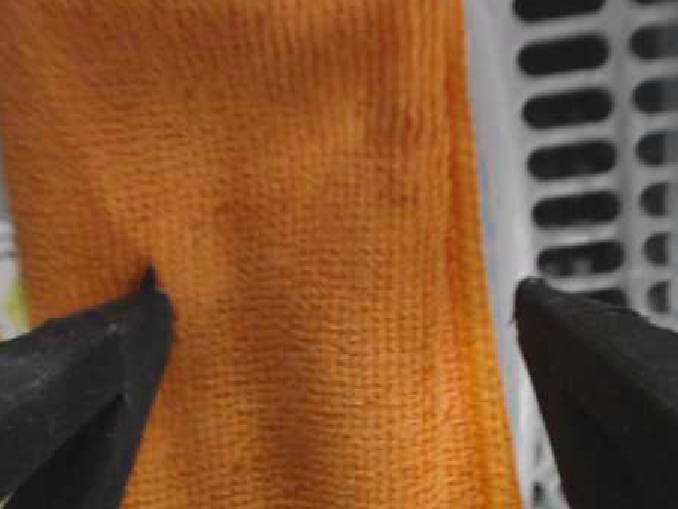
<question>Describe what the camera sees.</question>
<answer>A piece of orange, knit-like fabric fills most of the view, with a dark gripper finger on either side. To the right is a pale grey or white surface with rows of rounded slots, like the side of a plastic basket. A bit of something white with yellow-green shows at the left edge.</answer>
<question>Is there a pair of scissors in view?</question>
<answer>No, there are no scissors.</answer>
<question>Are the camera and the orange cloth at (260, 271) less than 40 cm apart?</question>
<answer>Yes</answer>
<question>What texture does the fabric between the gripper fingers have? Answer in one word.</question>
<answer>Ribbed</answer>
